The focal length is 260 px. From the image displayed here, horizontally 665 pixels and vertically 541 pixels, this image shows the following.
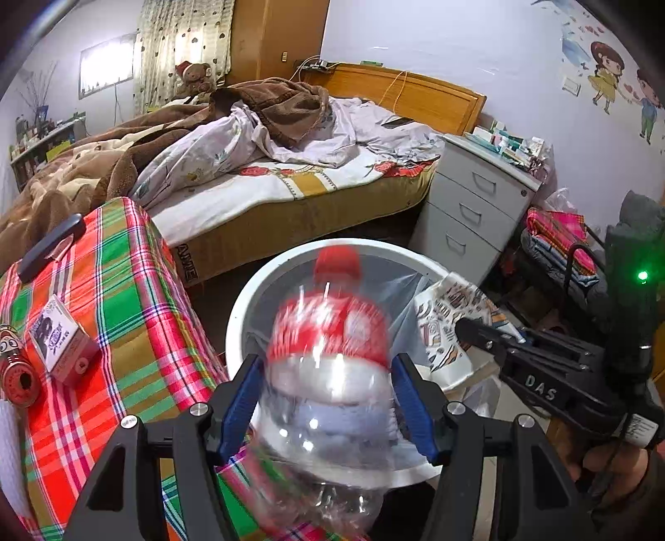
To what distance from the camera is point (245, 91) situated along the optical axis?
632 millimetres

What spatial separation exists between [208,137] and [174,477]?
67.9 cm

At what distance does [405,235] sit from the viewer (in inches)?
45.67

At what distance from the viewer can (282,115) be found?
721 millimetres

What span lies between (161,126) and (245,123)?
0.472 metres

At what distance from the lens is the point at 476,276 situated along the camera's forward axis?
91.2 cm

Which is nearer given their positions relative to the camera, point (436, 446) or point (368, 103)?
point (436, 446)

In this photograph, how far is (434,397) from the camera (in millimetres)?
81

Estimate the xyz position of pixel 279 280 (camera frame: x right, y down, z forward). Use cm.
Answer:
(-4.8, -1.1, 23.8)

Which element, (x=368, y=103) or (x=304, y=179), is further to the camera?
(x=368, y=103)

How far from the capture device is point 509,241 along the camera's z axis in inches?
29.43

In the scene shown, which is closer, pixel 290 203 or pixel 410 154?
pixel 290 203

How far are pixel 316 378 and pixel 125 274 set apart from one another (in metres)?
0.244

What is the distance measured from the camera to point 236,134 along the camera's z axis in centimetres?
59.0

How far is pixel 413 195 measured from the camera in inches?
34.65

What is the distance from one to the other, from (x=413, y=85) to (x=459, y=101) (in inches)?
11.52

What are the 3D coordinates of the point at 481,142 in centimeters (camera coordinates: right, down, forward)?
(62.8, -62.3, 78.7)

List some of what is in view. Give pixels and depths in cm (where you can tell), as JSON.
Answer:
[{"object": "empty clear cola bottle", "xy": [328, 375]}, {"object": "bed", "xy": [270, 175], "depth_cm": 62.3}, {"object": "white bin", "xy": [249, 300], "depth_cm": 20.2}, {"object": "red can", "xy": [17, 371]}, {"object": "small carton", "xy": [62, 346]}, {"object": "cup", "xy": [445, 325], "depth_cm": 17.7}]
